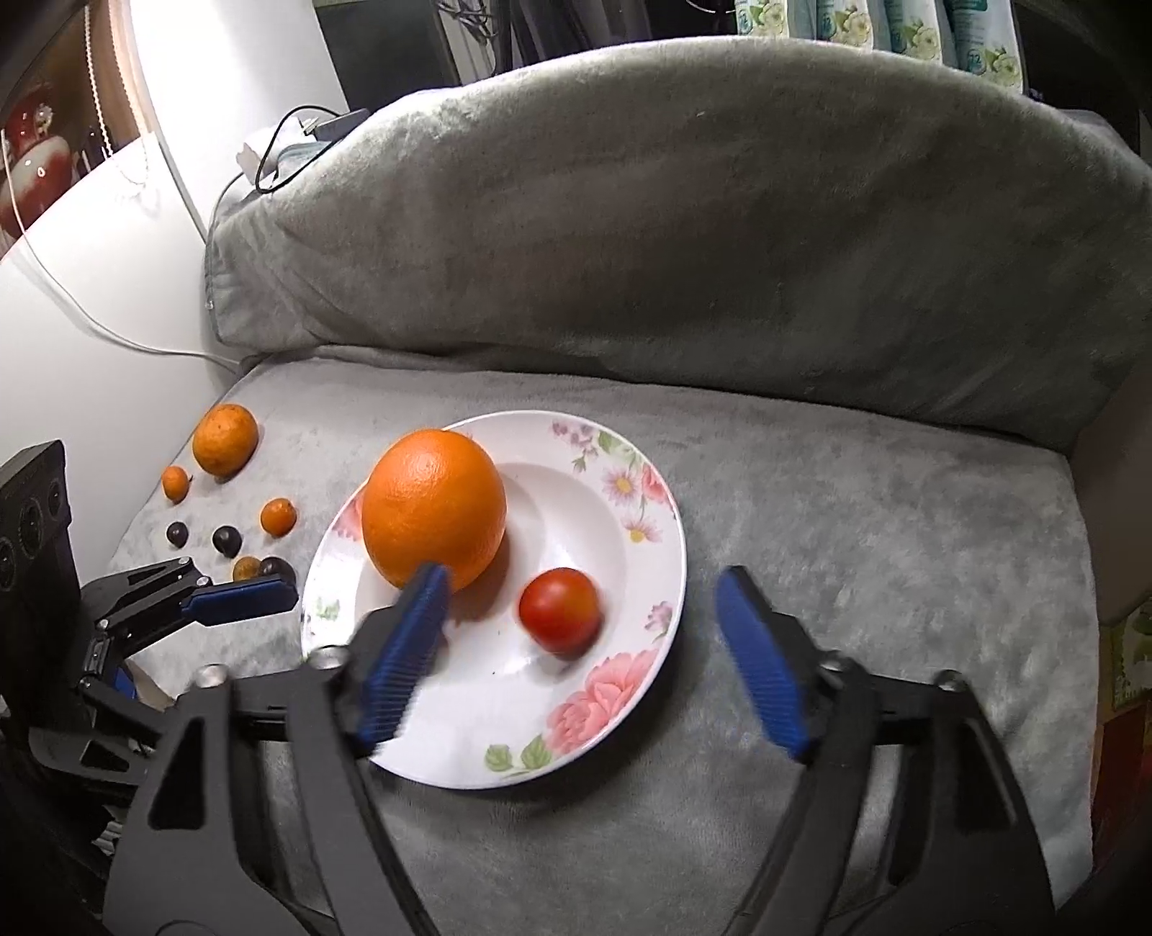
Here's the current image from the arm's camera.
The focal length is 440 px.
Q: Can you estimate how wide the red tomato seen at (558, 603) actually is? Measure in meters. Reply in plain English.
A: The red tomato seen at (558, 603) is approximately 0.030 meters in width.
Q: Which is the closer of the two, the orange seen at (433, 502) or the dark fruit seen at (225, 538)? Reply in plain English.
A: In the comparison between the orange seen at (433, 502) and the dark fruit seen at (225, 538), the closer to the camera is the orange.
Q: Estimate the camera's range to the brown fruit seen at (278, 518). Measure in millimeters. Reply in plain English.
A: In camera coordinates, the brown fruit seen at (278, 518) has a depth of 249 millimeters.
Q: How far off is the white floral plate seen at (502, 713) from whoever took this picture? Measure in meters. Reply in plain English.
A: Relative to the camera, the white floral plate seen at (502, 713) sits at a depth of 0.146 meters.
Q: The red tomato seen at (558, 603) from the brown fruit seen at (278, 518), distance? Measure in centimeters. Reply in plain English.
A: A string stretched from the red tomato seen at (558, 603) to the brown fruit seen at (278, 518) would measure 21.9 centimeters.
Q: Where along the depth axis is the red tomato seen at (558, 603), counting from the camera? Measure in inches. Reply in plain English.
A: Relative to the camera, the red tomato seen at (558, 603) sits at a depth of 6.1 inches.
